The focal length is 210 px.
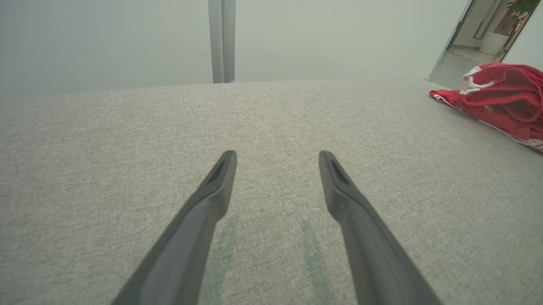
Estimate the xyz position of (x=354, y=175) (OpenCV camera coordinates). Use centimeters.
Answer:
(7.0, 2.5, 17.3)

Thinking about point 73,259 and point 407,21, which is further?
point 407,21

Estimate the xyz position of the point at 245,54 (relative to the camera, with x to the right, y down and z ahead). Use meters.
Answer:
(-0.077, -0.273, 0.618)

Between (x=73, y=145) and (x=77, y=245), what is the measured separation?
9.7cm

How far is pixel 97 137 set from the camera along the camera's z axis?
17.5cm

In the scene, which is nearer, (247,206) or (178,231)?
(178,231)

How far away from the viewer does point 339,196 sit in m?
0.08

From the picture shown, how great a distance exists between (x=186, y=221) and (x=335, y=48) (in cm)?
78.8

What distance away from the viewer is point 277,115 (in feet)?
0.78

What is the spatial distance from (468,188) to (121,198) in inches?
11.05

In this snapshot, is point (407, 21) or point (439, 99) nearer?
point (439, 99)

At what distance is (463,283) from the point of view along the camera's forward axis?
11.7 cm

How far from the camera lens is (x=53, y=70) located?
1.480 ft

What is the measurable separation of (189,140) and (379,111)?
246mm

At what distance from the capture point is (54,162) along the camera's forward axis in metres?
0.15

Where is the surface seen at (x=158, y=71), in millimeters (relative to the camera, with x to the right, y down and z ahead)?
(-298, -197, 543)

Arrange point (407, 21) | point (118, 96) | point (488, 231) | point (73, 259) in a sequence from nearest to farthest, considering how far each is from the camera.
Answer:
point (73, 259), point (488, 231), point (118, 96), point (407, 21)

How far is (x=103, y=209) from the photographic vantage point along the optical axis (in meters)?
0.12

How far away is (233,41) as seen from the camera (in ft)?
1.91

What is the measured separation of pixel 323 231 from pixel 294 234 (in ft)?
0.06

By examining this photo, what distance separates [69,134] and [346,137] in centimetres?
26.0

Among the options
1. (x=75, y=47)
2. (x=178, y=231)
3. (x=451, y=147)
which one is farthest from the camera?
(x=75, y=47)

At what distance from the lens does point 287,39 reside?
636 millimetres
